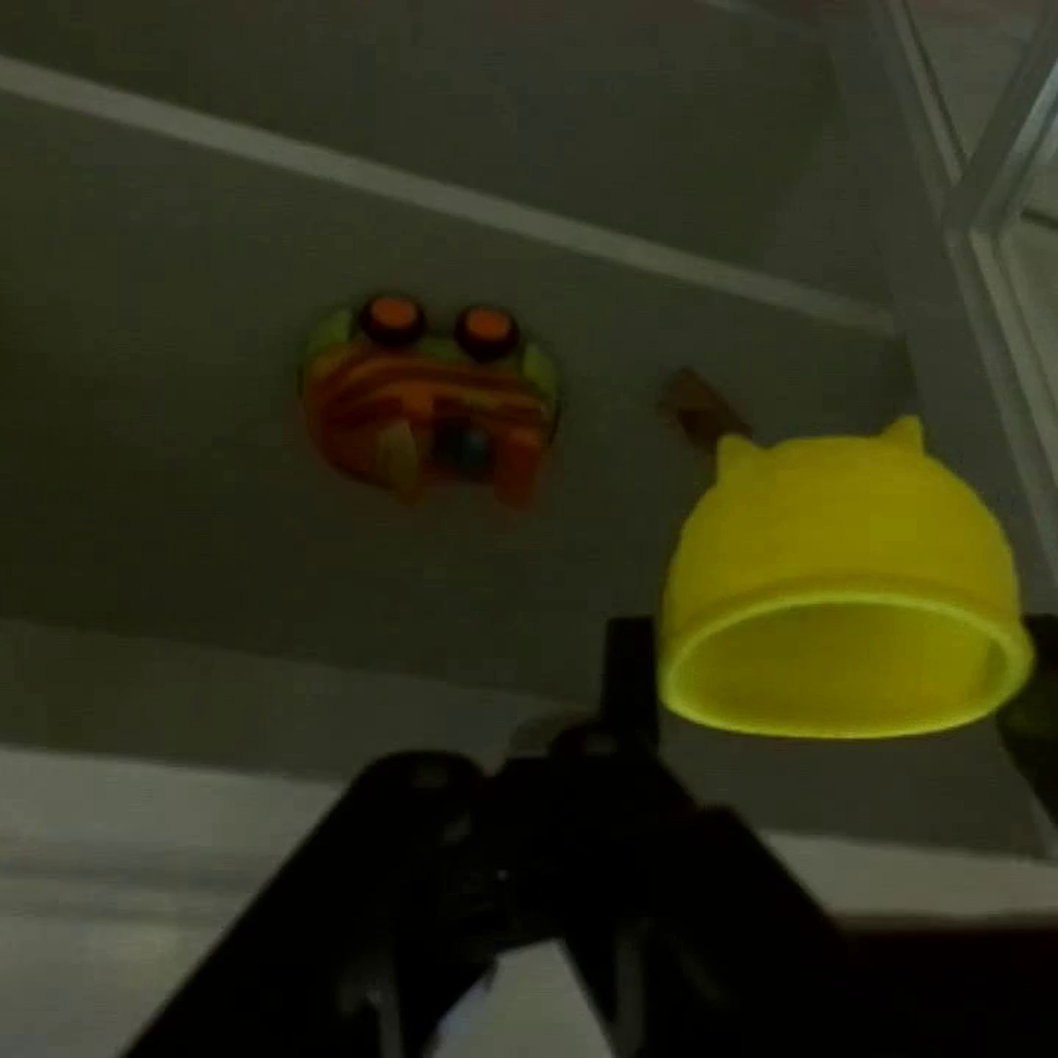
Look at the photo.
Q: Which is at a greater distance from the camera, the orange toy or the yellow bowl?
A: orange toy
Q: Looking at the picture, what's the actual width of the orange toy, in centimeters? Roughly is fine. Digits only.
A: 8
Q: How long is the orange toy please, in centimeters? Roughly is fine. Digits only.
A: 12
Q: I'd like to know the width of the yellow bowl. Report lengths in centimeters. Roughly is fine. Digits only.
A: 5
